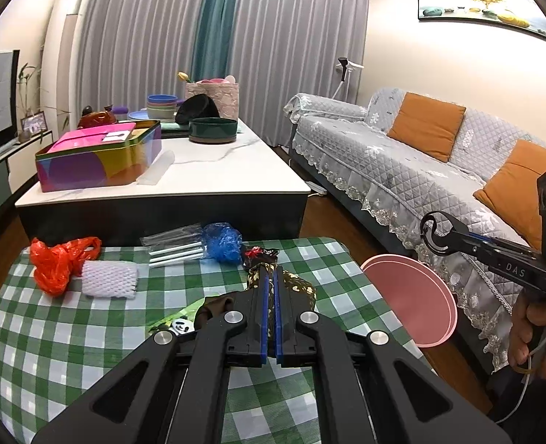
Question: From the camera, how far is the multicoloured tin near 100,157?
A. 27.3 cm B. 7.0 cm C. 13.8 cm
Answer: A.

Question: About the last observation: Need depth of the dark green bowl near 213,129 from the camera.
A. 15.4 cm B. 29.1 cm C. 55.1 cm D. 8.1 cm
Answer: C.

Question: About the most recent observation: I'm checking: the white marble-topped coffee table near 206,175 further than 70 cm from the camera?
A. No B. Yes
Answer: A.

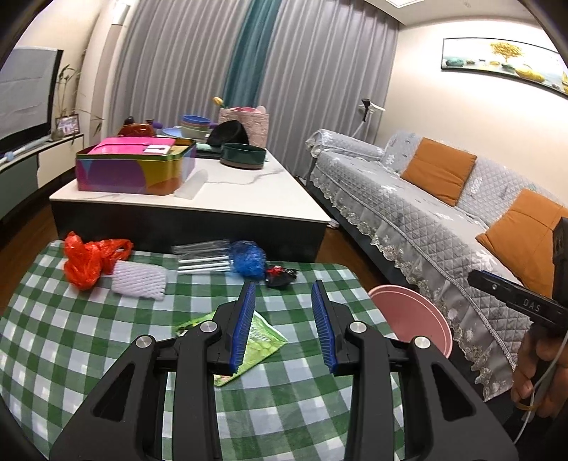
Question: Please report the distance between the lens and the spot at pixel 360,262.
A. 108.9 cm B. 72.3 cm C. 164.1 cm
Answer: A.

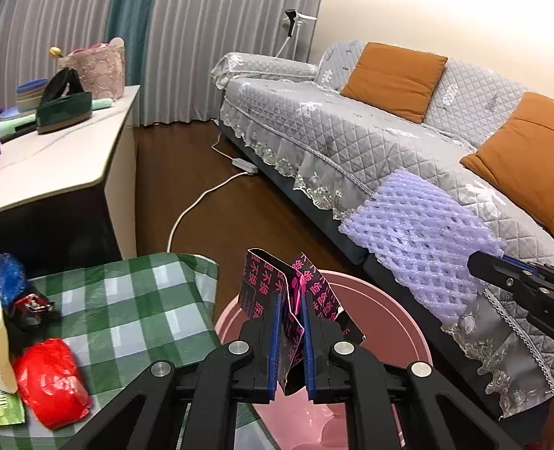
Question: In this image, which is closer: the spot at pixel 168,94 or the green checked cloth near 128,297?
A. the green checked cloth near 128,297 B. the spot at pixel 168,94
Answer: A.

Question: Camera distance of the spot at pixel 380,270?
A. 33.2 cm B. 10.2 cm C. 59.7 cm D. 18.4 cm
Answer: C.

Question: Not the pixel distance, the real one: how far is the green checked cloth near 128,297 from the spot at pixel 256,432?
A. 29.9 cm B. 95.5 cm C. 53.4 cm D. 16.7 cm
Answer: D.

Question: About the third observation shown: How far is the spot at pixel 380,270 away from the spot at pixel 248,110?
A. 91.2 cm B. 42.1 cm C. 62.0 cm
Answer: A.

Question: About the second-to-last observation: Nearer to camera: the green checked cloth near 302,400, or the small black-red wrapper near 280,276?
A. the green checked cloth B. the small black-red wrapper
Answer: A.

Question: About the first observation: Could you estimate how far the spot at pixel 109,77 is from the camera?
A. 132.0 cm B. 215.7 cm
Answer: A.

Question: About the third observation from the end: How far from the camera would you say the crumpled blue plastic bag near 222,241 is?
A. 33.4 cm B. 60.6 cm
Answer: A.

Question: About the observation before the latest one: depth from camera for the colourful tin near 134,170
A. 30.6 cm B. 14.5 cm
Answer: A.

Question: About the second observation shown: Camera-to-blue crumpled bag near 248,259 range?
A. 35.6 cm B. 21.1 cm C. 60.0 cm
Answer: A.

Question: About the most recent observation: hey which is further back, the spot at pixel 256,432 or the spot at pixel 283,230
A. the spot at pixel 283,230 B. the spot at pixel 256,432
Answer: A.

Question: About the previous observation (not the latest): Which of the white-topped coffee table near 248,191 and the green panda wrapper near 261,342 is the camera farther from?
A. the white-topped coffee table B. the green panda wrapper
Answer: A.

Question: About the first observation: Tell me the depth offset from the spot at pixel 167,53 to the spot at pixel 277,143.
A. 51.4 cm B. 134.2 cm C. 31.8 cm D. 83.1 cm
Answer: D.

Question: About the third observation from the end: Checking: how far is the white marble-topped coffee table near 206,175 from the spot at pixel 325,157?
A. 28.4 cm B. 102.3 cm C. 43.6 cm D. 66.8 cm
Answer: B.

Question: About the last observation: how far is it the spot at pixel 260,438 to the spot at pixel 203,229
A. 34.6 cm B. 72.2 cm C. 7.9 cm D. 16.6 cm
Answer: B.

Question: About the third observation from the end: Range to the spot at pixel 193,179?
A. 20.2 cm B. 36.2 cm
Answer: B.

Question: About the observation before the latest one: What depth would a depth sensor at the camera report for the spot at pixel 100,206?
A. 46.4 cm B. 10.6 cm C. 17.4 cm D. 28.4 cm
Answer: D.

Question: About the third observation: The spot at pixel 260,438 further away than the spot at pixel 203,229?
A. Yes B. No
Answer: B.

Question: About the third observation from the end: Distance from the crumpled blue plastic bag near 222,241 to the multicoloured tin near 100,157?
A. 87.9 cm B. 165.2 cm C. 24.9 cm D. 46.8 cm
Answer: C.

